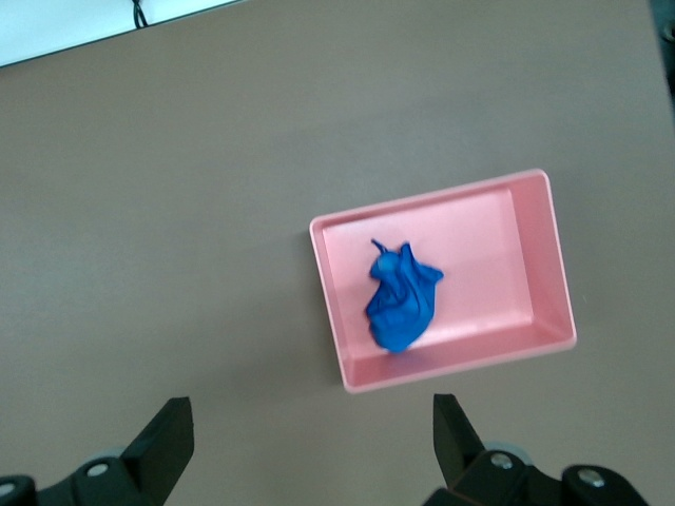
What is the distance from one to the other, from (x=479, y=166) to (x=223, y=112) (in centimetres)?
40.1

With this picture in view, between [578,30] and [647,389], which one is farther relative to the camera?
[647,389]

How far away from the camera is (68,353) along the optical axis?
2.142 feet

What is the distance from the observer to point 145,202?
63.4 centimetres

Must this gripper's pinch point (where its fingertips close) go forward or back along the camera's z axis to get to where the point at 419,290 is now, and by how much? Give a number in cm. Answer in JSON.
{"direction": "forward", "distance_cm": 44.3}

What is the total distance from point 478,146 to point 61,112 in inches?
25.36

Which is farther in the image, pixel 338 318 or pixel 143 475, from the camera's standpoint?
pixel 338 318

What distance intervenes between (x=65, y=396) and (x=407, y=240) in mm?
607

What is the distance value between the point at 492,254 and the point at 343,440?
0.380 meters

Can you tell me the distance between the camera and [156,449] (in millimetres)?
120

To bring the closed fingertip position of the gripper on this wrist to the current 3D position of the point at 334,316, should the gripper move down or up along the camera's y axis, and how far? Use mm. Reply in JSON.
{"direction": "down", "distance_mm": 29}

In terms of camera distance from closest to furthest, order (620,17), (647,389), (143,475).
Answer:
(143,475) < (620,17) < (647,389)

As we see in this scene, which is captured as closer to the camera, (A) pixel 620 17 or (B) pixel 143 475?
(B) pixel 143 475

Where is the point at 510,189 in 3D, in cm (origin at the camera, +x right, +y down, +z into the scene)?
(26.1, -10.0, 62.1)

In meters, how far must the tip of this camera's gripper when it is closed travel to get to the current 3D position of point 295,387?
0.517

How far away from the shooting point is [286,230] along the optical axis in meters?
0.635

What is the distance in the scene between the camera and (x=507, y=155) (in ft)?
2.042

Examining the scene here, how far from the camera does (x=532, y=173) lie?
54.0 centimetres

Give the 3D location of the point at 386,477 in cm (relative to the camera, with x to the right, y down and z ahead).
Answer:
(7.6, 36.4, 66.3)

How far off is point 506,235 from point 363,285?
23.6cm

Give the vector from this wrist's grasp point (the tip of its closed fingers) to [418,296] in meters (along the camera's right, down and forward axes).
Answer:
(0.126, 0.002, 0.440)

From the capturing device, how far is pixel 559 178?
0.624 m

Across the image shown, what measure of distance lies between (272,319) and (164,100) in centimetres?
37.8

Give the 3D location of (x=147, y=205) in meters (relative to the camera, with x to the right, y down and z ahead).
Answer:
(-0.301, -0.078, 0.634)

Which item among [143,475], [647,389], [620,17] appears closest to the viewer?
[143,475]

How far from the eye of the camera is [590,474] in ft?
0.314

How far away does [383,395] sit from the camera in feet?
2.143
